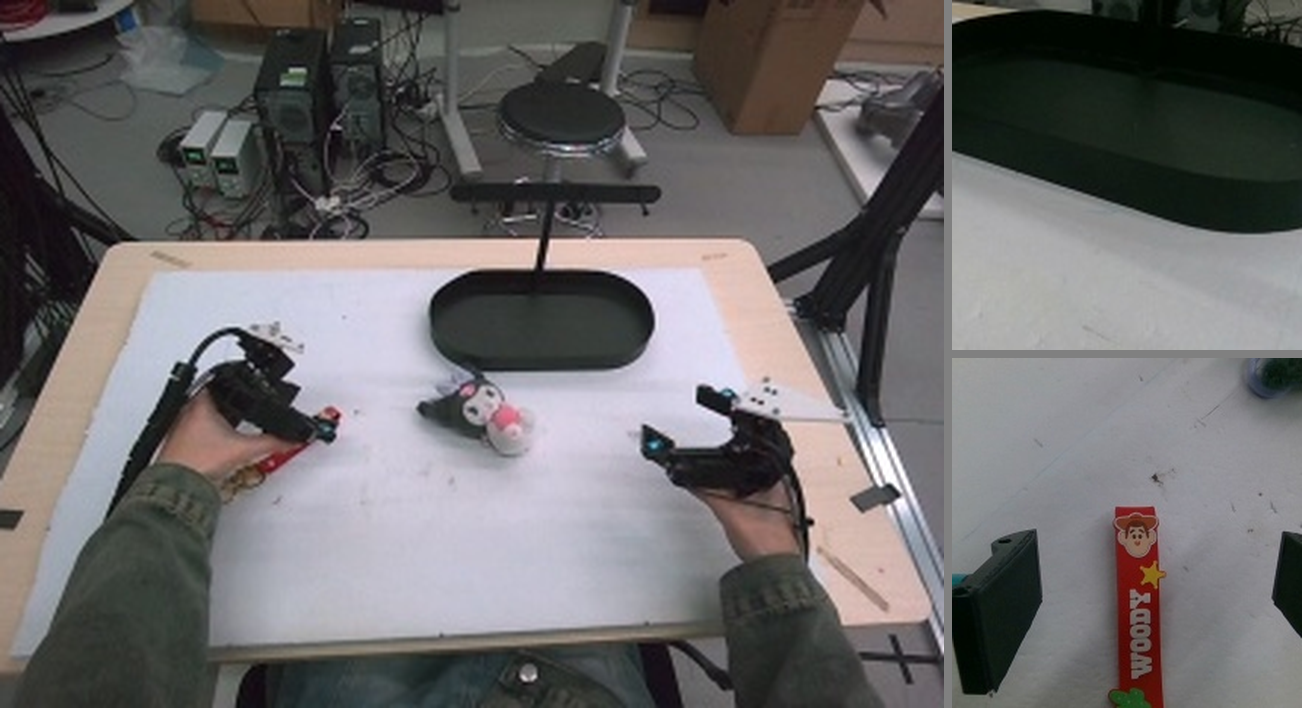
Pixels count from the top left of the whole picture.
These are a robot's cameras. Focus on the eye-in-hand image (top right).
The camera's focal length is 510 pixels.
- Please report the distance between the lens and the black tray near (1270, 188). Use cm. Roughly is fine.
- Around 23 centimeters.
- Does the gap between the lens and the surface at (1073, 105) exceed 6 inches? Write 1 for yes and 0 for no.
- 1
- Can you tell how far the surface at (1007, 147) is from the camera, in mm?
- Around 273 millimeters.
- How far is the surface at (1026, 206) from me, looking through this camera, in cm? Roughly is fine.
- Around 26 centimeters.
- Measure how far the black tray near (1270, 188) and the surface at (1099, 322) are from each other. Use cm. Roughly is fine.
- Around 9 centimeters.
